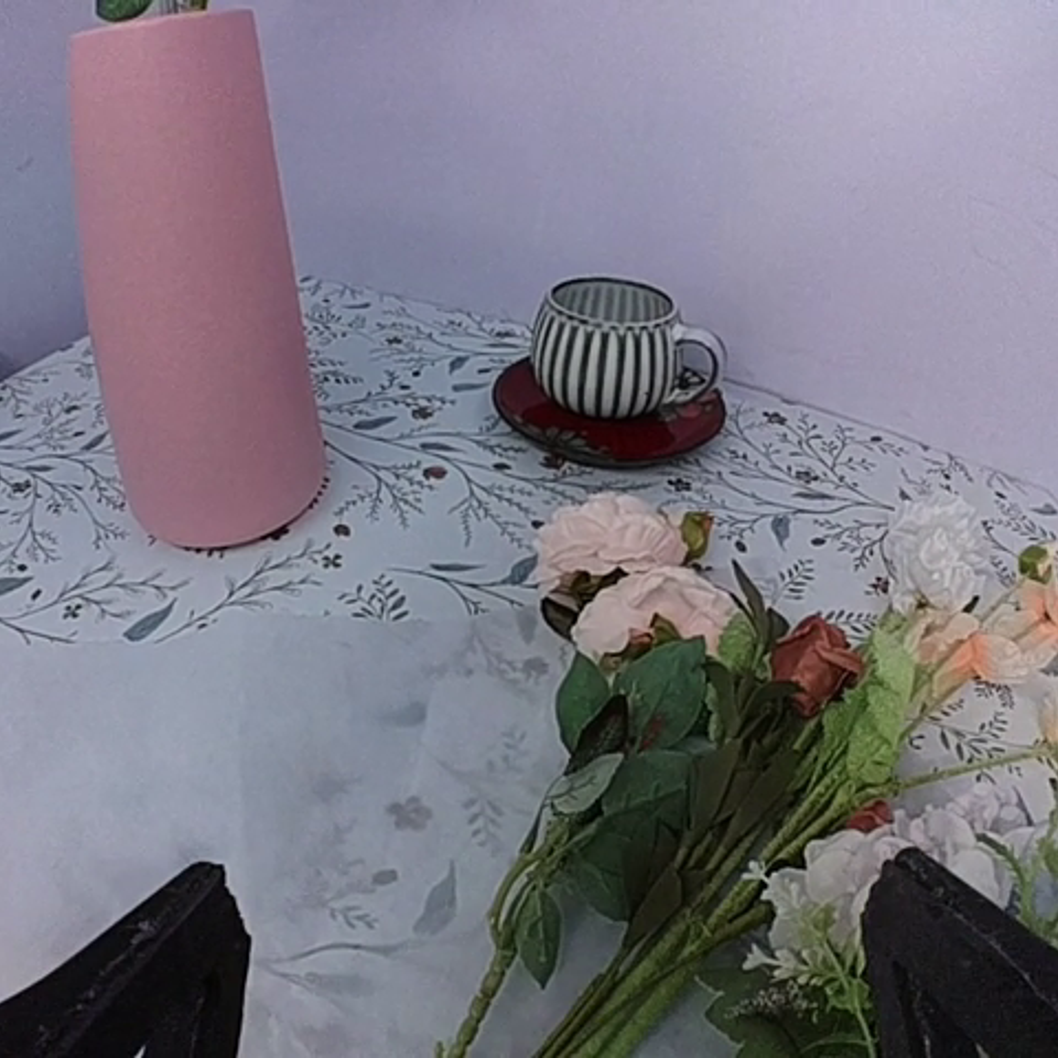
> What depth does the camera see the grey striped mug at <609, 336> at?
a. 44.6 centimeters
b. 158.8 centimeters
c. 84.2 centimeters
a
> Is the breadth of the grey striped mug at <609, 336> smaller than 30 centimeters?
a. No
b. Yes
b
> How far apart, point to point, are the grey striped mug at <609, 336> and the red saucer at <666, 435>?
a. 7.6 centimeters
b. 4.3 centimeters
a
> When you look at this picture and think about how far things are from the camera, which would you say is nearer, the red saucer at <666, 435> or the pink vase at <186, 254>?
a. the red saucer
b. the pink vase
b
